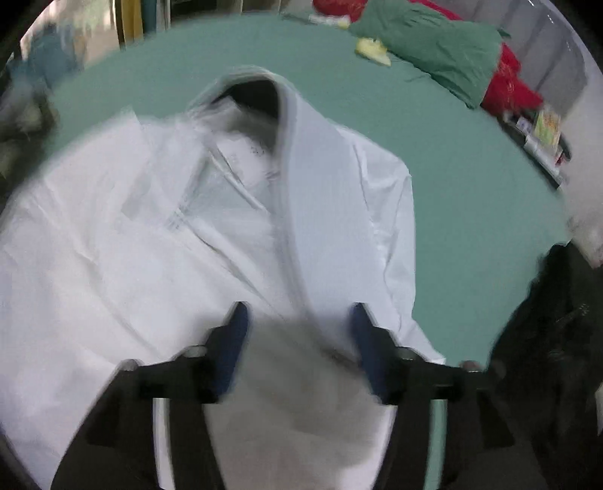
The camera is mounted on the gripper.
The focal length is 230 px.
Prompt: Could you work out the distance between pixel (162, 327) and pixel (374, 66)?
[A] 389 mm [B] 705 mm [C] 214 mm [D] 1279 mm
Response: [B] 705 mm

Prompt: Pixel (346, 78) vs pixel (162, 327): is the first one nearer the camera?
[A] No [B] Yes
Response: [A] No

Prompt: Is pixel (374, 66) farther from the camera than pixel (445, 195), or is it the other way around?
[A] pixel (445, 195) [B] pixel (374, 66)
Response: [B] pixel (374, 66)

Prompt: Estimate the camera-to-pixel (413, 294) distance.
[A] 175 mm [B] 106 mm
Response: [A] 175 mm

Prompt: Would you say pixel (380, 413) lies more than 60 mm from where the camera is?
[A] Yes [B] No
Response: [A] Yes

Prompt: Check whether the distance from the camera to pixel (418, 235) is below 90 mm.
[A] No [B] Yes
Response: [A] No

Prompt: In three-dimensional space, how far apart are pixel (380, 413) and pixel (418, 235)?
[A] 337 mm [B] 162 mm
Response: [B] 162 mm

